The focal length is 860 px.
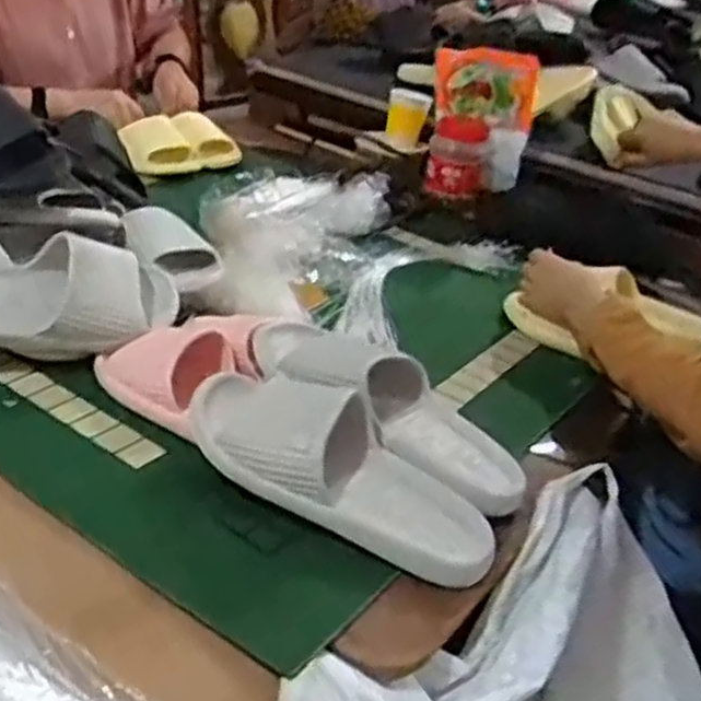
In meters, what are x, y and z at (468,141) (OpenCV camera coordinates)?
(0.208, -0.376, 1.596)

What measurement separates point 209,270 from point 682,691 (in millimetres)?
691

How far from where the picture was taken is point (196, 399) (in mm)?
772

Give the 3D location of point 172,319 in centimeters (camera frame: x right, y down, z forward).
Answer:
(-19.7, -3.3, 92.9)

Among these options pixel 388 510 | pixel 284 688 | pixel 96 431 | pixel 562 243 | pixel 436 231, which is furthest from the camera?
pixel 562 243

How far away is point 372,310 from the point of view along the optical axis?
1.108 metres

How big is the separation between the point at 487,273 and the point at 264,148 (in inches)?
22.81

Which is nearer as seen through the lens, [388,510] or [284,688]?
[284,688]

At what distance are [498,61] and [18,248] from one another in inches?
36.32

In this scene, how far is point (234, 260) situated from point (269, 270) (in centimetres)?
7.0

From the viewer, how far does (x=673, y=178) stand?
154.0 cm

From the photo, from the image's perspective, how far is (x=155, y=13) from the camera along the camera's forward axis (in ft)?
5.906

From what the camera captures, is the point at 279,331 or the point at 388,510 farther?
the point at 279,331

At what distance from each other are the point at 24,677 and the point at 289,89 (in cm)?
156.7

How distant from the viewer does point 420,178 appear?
5.348 ft

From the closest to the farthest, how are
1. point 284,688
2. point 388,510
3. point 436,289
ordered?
point 284,688
point 388,510
point 436,289

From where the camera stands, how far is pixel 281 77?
1874mm

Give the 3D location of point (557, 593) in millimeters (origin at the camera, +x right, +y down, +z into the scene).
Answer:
(174, 207, 739)

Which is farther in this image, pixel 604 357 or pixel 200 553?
pixel 604 357

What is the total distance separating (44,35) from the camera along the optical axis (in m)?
1.582

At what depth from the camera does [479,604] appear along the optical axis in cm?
72.1

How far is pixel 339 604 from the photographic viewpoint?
2.369 ft

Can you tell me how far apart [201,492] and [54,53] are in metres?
1.189
